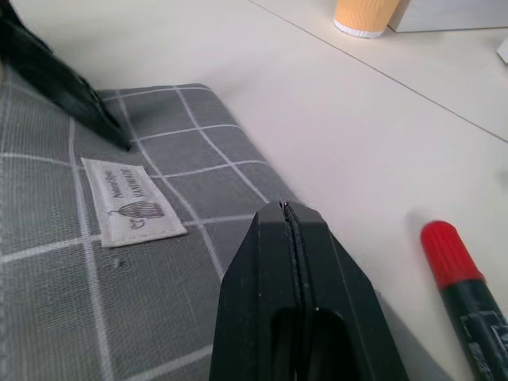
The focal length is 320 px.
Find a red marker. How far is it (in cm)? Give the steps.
Position in the image: (460, 286)
Edges: (447, 310), (490, 292)
Size in pixels = sqrt((490 - 447)**2 + (310 - 292)**2) = 47 px
True size ~ 1.9 cm
Depth = focal length * true size / size in pixels = 320 * 1.9 / 47 = 12.9 cm
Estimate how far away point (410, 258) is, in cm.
15.5
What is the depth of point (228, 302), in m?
0.061
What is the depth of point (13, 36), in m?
0.137
